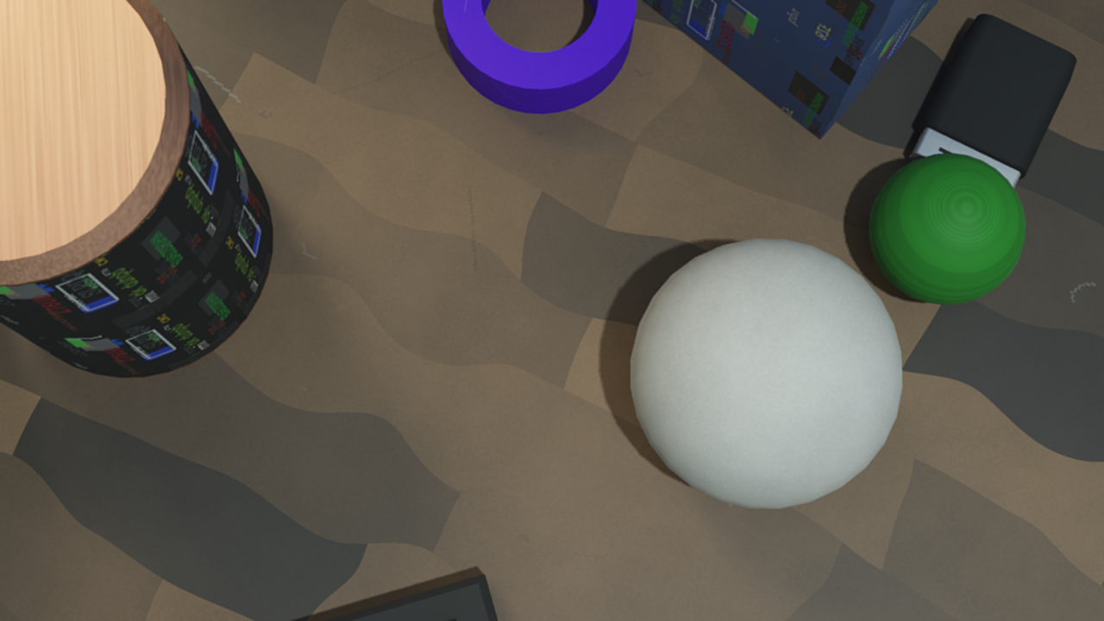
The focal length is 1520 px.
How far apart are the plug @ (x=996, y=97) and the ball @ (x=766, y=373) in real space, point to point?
12.7 centimetres
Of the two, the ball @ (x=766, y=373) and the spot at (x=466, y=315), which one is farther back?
The spot at (x=466, y=315)
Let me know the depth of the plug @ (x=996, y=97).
41.8 centimetres
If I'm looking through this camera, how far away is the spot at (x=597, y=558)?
40.0 centimetres
